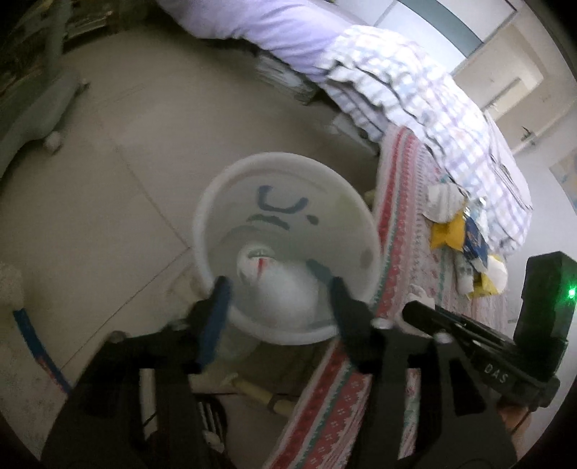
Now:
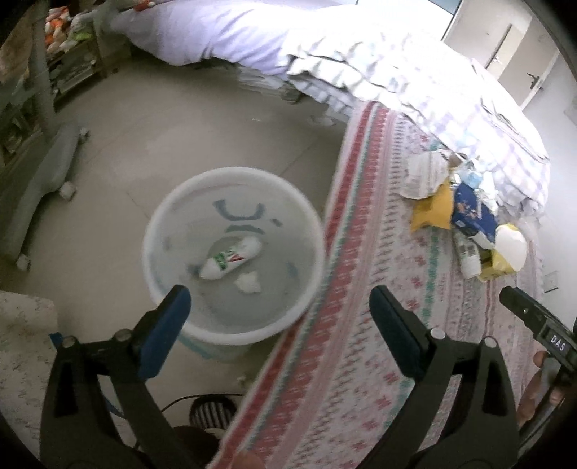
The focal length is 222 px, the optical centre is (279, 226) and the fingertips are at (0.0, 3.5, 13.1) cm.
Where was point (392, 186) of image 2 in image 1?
[418, 207]
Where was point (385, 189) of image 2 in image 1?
[414, 209]
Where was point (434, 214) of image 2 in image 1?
[450, 237]
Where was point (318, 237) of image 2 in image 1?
[375, 241]
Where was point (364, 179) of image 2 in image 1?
[400, 196]
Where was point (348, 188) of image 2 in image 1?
[391, 201]
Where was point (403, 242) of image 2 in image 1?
[425, 256]
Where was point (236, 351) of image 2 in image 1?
[243, 348]
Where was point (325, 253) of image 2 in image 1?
[381, 256]
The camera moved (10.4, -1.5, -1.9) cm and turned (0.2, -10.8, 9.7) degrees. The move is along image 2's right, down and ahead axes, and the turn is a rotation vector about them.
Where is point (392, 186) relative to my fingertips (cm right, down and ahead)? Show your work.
Match in image 1: (418, 207)
Lens distortion: too large to triangulate
Depth by eye ≈ 26.6 cm
Right of the camera ≈ 15.0 cm
Down from the camera ≈ -5.4 cm
Offset = (right, down, depth) − fingertips = (15.0, -5.4, 26.6) − (0.0, 3.5, 13.1) = (15.0, -8.9, 13.5) cm
Between the fingers? no
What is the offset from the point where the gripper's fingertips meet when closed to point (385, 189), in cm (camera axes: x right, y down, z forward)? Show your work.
Match in image 1: (414, 209)
Lens distortion: too large to triangulate
Depth by eye ≈ 26.2 cm
Right of the camera ≈ 13.7 cm
Down from the camera ≈ -4.8 cm
Offset = (right, down, depth) − fingertips = (13.7, -4.8, 26.2) − (0.0, 3.5, 13.1) = (13.7, -8.3, 13.1) cm
Between the fingers? no
